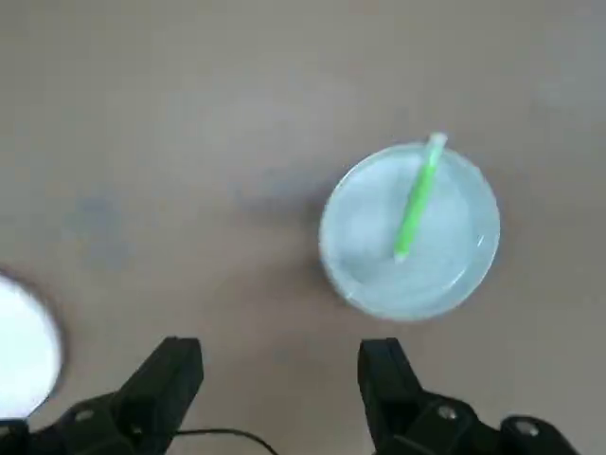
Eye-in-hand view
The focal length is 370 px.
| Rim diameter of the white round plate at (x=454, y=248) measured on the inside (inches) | 6.9 |
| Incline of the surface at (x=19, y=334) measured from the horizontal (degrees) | 3 |
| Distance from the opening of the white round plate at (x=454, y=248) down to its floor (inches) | 0.5 |
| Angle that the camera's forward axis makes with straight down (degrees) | 9 |
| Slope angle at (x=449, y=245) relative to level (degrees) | 3 |
